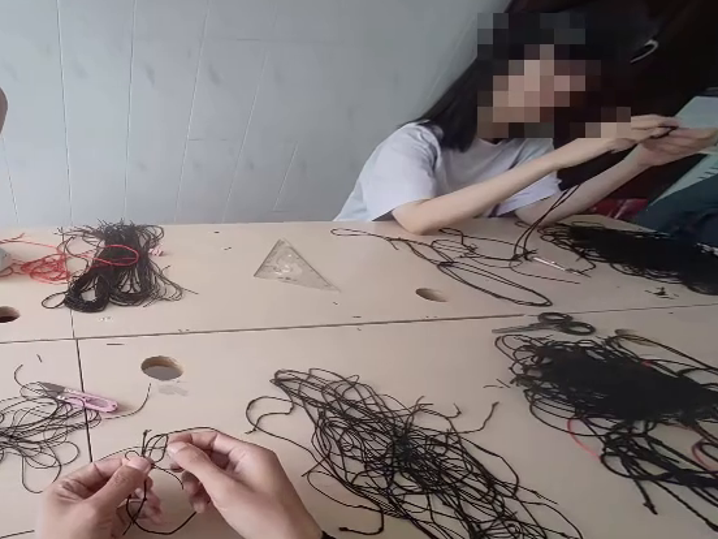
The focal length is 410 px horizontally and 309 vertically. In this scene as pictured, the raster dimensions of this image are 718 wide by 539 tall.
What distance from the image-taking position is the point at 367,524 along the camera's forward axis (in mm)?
348

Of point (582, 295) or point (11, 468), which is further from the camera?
point (582, 295)

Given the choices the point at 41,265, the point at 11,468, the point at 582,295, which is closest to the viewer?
the point at 11,468

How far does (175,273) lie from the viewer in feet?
2.301

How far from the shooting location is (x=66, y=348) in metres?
0.422

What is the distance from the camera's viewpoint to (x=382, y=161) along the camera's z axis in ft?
4.069

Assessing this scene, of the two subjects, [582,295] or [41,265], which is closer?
[41,265]

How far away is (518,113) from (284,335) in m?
0.809

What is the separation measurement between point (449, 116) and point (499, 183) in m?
0.251

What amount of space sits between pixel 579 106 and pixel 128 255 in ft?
3.176

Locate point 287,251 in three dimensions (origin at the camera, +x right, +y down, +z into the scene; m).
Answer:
(-0.126, -0.057, 0.916)

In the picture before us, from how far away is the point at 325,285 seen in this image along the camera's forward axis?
0.805 m

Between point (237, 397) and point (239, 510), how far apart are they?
0.700ft

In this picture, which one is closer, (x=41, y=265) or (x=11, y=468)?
(x=11, y=468)

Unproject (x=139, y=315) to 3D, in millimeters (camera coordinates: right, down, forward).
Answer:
(-277, 68, 543)

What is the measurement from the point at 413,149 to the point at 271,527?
1.119 m

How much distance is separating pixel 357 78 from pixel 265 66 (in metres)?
0.356

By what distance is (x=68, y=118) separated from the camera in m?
1.484

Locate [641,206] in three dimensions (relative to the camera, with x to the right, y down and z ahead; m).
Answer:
(1.579, -0.434, 4.151)

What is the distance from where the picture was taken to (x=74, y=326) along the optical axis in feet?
1.542

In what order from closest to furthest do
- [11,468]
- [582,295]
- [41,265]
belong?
[11,468] → [41,265] → [582,295]

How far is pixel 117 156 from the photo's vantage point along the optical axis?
166.6cm

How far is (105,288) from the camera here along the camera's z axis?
1.911 feet
